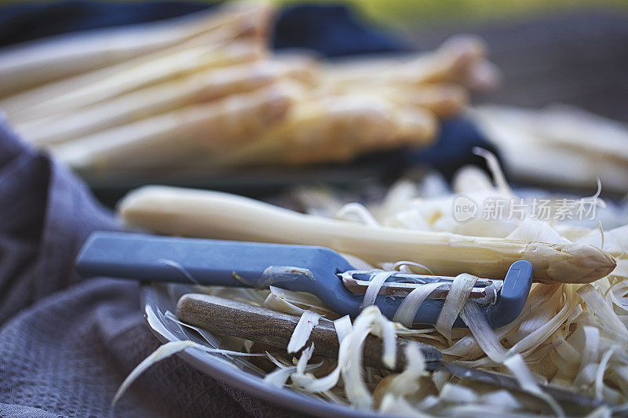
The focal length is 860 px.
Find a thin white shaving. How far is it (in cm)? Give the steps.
Position in the image: (454, 303)
Edge pixels: (440, 333), (468, 274)
Span in pixels = sqrt((468 - 440)^2 + (333 - 274)^2) = 65 px
Actual span ≈ 2.3 cm
Distance = focal length * actual span / span in pixels = 860 * 2.3 / 65 = 30.4 cm
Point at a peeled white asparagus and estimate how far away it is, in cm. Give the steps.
Position in the image: (354, 238)
Edge pixels: (122, 202), (609, 269)
Span in pixels = sqrt((609 - 122)^2 + (269 - 202)^2) = 492 px
Actual span ≈ 20.6 cm
Distance = focal length * actual span / span in pixels = 860 * 20.6 / 492 = 36.0 cm
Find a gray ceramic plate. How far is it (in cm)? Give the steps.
Position in the image: (230, 366)
Edge pixels: (140, 296), (378, 416)
Span in pixels = sqrt((378 - 140)^2 + (416 - 296)^2) = 267 px
Actual span ≈ 9.3 cm
Distance = focal length * actual span / span in pixels = 860 * 9.3 / 267 = 30.0 cm
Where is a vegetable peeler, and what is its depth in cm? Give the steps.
Position in the image: (286, 272)
Edge pixels: (82, 250), (525, 300)
Span in pixels = sqrt((525 - 82)^2 + (300 - 250)^2) = 446 px
Actual span ≈ 17.4 cm
Distance = focal length * actual span / span in pixels = 860 * 17.4 / 446 = 33.6 cm
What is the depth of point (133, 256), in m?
0.36
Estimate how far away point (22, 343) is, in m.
0.39
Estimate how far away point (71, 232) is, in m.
0.43
